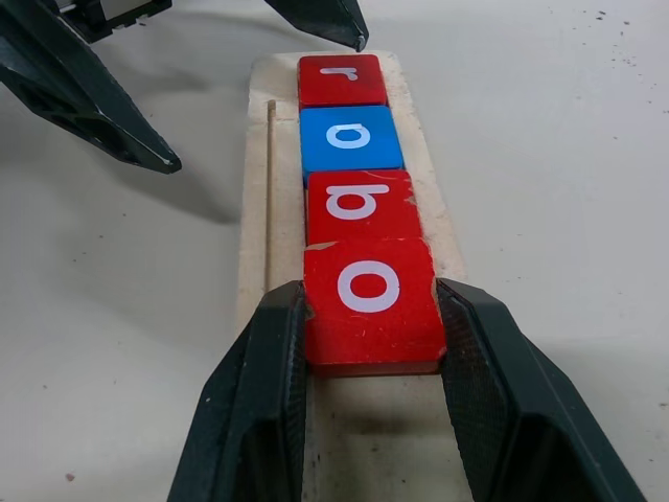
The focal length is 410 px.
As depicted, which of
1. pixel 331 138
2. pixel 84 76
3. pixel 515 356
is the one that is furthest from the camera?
pixel 331 138

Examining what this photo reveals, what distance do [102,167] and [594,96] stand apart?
18.8 centimetres

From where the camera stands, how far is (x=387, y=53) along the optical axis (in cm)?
17.0

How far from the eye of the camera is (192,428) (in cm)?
5.8

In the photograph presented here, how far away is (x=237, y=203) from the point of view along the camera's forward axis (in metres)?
0.130

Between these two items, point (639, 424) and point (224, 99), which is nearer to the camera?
point (639, 424)

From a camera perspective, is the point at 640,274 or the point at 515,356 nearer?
the point at 515,356

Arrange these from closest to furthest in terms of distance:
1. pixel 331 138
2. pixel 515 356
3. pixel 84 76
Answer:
1. pixel 515 356
2. pixel 84 76
3. pixel 331 138

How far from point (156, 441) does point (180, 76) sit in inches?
5.46

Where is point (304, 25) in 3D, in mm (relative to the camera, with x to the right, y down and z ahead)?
(-8, -76, 137)

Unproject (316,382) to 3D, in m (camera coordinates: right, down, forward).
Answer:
(-0.003, 0.030, 0.093)

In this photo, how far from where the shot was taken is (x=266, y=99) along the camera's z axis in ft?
0.498

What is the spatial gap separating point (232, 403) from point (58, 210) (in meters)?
0.104

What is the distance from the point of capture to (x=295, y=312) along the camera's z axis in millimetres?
79

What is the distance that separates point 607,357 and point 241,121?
0.443 feet

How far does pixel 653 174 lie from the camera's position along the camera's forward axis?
0.137 meters

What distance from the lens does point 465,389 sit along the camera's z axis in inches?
2.94

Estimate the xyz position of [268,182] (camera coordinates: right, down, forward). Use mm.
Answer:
(-19, -21, 128)

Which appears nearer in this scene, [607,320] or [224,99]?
[607,320]

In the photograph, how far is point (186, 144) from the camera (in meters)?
0.145

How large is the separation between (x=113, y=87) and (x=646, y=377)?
0.470 feet

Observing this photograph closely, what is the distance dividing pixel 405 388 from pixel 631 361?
0.058 meters

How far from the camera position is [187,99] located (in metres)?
0.159
